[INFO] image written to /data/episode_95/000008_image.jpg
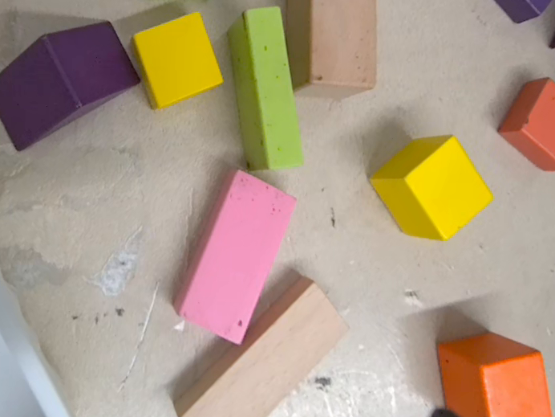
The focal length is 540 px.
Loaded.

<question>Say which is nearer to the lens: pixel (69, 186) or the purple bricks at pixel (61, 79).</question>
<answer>The purple bricks at pixel (61, 79)</answer>
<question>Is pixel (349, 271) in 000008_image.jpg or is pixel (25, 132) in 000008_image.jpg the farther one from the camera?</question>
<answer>Pixel (349, 271) in 000008_image.jpg</answer>
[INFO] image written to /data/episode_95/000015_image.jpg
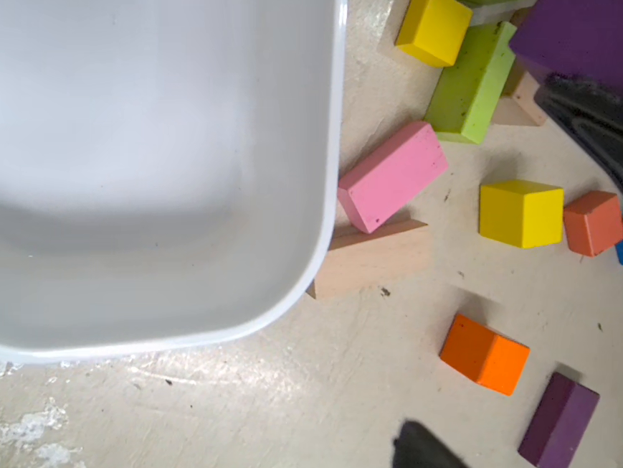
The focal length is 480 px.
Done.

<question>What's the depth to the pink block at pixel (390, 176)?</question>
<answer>27.7 cm</answer>
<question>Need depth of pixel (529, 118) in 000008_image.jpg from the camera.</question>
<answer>26.2 cm</answer>
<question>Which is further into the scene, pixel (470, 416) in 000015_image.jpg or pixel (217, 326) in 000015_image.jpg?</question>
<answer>Pixel (470, 416) in 000015_image.jpg</answer>
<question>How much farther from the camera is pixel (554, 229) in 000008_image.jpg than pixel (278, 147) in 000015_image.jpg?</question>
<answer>5.8 cm</answer>
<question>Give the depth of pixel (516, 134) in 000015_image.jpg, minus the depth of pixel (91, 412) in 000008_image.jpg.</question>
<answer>11.5 cm</answer>
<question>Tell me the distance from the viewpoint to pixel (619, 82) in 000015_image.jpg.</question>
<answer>16.8 cm</answer>
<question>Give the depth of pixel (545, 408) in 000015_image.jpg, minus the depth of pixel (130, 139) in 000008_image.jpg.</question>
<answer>17.6 cm</answer>
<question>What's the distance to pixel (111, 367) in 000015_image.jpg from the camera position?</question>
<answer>23.8 cm</answer>
